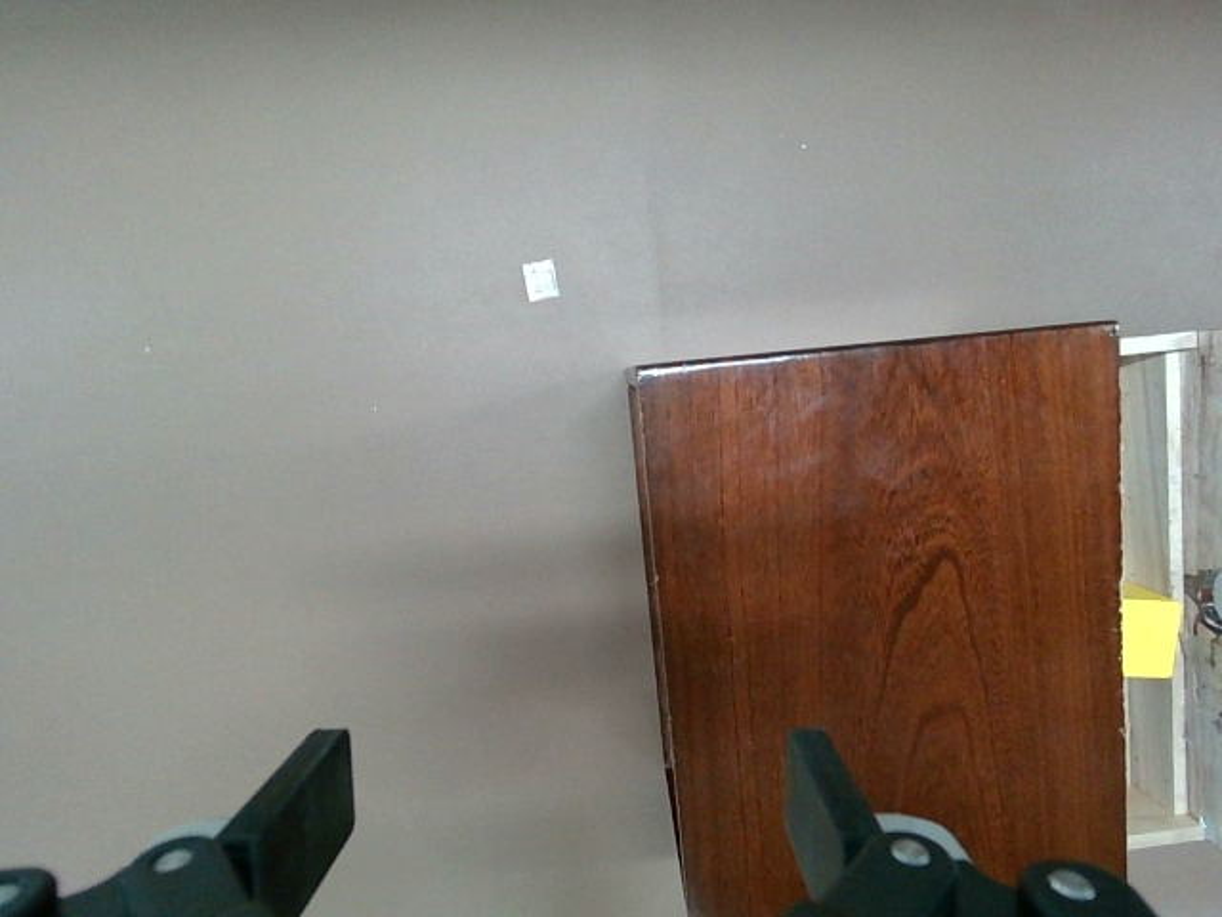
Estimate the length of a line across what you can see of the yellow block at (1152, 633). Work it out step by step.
Real size: about 5.4 cm
Edge pixels: (1152, 591), (1152, 677)
Size in the image = 677 - 591 = 86 px
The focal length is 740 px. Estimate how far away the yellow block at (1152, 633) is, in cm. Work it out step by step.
Depth = focal length * real size / size in the image = 740 * 5.4 / 86 = 46.5 cm
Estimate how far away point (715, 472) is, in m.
0.39
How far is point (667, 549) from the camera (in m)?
0.39
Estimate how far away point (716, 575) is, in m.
0.40
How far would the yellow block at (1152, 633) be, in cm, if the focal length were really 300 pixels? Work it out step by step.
Depth = focal length * real size / size in the image = 300 * 5.4 / 86 = 18.8 cm
